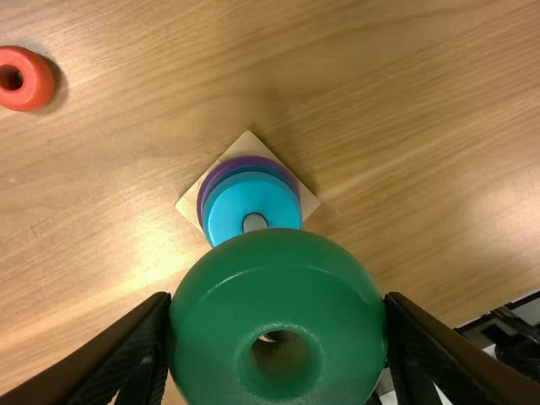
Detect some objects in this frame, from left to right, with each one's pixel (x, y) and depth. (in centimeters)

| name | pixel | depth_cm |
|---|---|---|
| red ring | [38, 86] | 22.7 |
| purple ring | [216, 175] | 22.7 |
| blue ring | [240, 195] | 20.1 |
| blue ring | [261, 169] | 22.5 |

